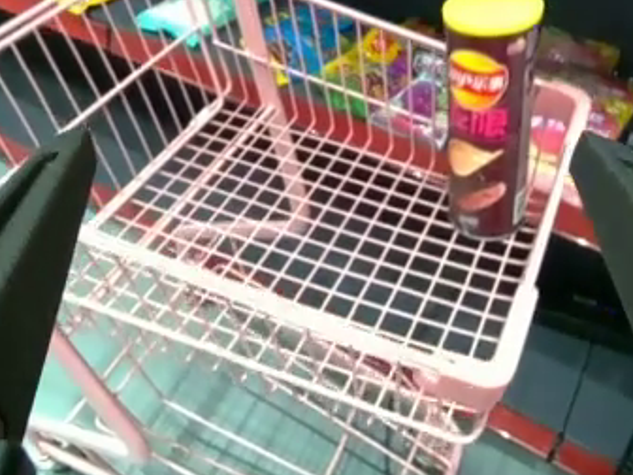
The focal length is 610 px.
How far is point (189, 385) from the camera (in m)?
1.030
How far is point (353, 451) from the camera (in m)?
0.940
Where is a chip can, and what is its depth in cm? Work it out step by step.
Location: (492, 110)
Endpoints: (449, 111), (530, 111)
Apparent span = 530 − 449 = 81 px
True span ≈ 6.0 cm
Depth = focal length × true span ÷ apparent span = 610 × 6.0 ÷ 81 = 45.2 cm
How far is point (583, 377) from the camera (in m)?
0.978
